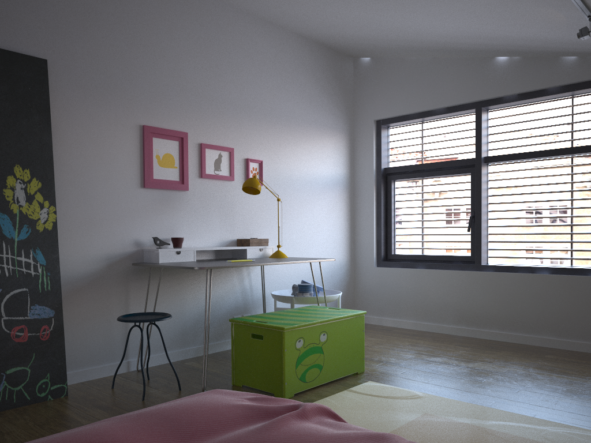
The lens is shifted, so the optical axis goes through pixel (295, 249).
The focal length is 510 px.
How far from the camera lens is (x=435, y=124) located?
16.5 feet

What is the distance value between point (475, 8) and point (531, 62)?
1226 millimetres

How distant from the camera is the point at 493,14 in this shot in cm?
335

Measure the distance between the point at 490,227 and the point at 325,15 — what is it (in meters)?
2.35

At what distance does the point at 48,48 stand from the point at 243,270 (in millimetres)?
2137

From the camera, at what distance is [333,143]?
5.21m

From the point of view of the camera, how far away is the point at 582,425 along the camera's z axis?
2.49 meters

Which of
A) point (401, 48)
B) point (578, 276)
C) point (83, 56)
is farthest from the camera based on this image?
point (401, 48)

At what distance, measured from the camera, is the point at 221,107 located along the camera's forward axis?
4128mm

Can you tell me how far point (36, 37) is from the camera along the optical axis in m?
3.07

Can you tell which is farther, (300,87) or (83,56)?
(300,87)

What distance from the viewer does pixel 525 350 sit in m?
4.09

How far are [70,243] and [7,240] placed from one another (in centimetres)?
44

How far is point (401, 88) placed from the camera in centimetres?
507

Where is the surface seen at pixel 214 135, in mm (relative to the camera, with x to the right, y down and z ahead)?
(-644, -910, 4085)

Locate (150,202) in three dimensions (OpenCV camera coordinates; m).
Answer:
(-1.04, -0.34, 3.66)

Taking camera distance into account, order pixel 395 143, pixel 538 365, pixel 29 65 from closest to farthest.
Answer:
pixel 29 65
pixel 538 365
pixel 395 143

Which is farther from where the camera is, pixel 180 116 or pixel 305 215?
pixel 305 215

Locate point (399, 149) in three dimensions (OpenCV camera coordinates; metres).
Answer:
(1.07, -1.04, 5.30)

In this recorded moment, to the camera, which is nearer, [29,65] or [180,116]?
[29,65]

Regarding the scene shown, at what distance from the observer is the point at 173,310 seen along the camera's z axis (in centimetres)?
382

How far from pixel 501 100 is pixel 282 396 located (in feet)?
10.6

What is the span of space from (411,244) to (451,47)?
1896 mm
